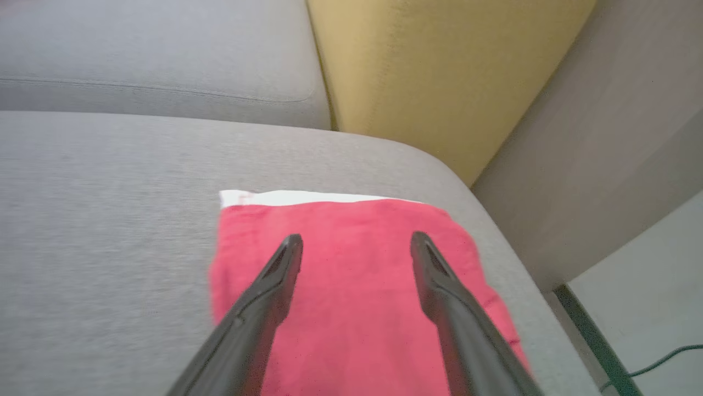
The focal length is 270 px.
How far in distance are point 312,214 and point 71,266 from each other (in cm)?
14.3

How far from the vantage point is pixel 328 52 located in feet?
1.881

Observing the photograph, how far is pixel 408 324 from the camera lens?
0.169 metres

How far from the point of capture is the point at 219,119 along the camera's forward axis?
39.1 centimetres

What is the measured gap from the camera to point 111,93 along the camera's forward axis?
0.345 meters

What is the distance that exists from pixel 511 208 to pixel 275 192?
1.576 ft

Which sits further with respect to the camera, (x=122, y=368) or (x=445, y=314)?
(x=122, y=368)

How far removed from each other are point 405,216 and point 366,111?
0.272 m

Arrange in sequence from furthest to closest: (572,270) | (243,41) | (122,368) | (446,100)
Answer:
(572,270) > (243,41) > (446,100) > (122,368)

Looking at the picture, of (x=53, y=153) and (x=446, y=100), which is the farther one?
(x=446, y=100)

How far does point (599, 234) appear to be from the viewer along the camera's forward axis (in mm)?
468

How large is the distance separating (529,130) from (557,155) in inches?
2.75

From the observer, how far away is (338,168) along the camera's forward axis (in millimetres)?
270

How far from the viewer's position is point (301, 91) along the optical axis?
1.480 ft

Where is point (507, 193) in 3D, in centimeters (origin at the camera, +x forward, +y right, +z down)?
(52.9, 30.6, -5.2)

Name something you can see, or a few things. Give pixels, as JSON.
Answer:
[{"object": "cable", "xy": [658, 364]}]

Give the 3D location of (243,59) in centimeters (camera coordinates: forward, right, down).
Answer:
(44.1, -17.9, -26.5)

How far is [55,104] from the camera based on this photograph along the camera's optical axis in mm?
330
